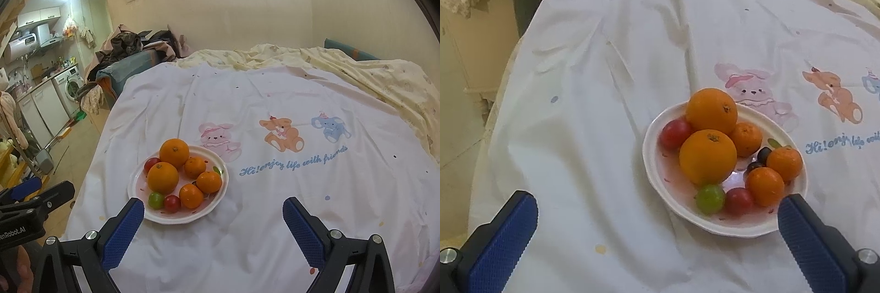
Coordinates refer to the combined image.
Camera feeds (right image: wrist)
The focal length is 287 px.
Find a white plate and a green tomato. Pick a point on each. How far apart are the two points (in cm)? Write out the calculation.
White plate: at (655, 169), depth ≈ 29.1 cm
Green tomato: at (710, 198), depth ≈ 26.9 cm
Gap in the image plane ≈ 6.0 cm
Depth gap = 29.1 − 26.9 = 2.2 cm
Total distance = √(gap in the image plane² + depth gap²) = √(6.0² + 2.2²) = 6.4 cm
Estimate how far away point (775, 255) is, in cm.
24.4
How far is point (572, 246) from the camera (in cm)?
21.8
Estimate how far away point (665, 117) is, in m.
0.344
